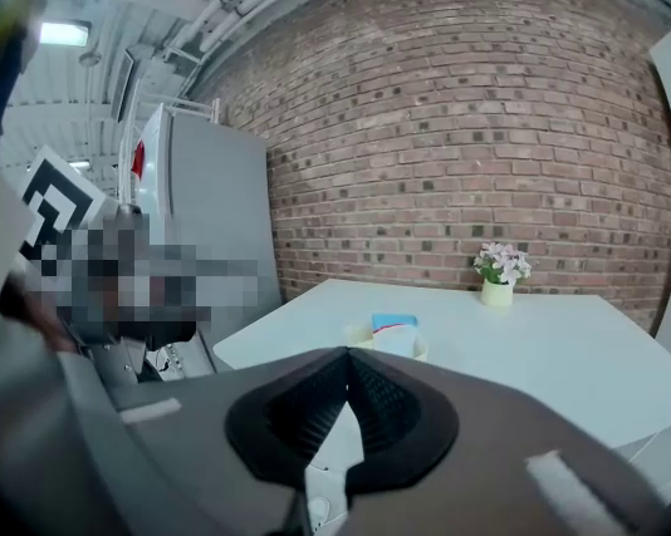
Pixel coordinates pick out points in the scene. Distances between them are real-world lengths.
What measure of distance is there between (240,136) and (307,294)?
78.1 cm

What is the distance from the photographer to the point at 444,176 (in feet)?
1.90

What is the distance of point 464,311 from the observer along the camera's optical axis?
1.633ft

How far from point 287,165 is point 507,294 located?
1.09 metres

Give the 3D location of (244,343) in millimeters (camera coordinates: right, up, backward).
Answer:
(-241, -200, -465)

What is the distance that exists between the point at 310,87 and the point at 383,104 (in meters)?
0.41

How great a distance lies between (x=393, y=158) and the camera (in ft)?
2.12

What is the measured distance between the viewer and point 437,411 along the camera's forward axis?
4.5cm

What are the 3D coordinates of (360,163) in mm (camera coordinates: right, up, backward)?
(98, 433, -717)

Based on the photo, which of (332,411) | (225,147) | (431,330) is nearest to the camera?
(332,411)

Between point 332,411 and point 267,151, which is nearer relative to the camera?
point 332,411

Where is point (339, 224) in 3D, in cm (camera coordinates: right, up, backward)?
(1.9, 19.9, -84.0)

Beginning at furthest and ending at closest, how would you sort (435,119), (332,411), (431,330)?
1. (435,119)
2. (431,330)
3. (332,411)

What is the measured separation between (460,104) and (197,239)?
1097mm

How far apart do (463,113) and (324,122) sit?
585 millimetres

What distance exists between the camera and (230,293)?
2.584ft

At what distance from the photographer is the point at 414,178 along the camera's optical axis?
63.3 cm

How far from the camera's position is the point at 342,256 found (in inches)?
34.67

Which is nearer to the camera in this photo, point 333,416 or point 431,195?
point 333,416

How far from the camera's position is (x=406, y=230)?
0.70 metres

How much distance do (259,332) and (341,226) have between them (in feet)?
1.80

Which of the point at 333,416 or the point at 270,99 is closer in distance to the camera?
the point at 333,416

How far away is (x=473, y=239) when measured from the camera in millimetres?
586
